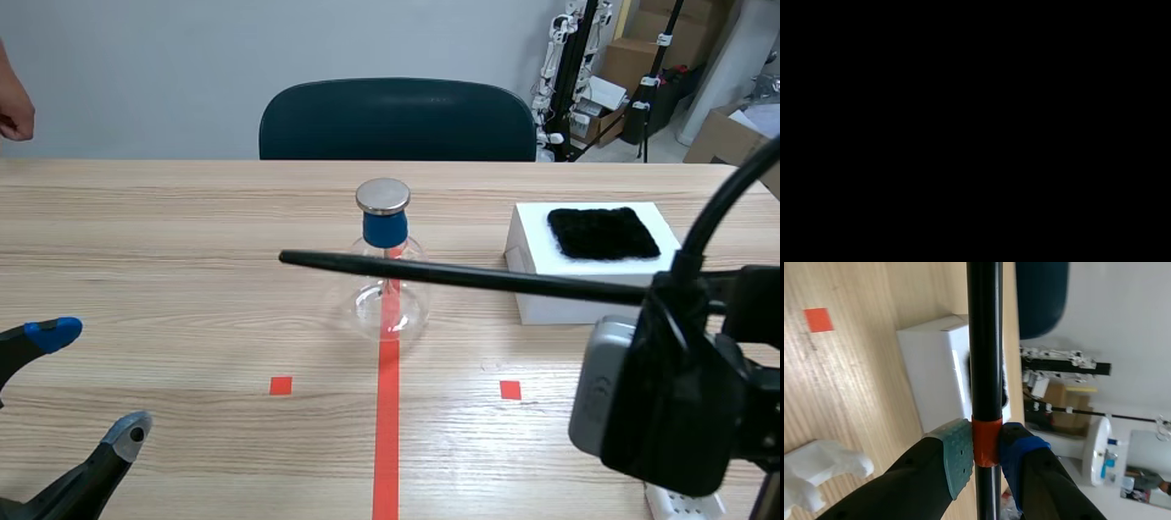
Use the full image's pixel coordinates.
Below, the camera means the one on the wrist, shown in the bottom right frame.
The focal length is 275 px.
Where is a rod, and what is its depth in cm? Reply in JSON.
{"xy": [985, 355], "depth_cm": 9.5}
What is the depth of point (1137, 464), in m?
2.577
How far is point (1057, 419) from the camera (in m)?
2.562
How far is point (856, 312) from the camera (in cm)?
26.5
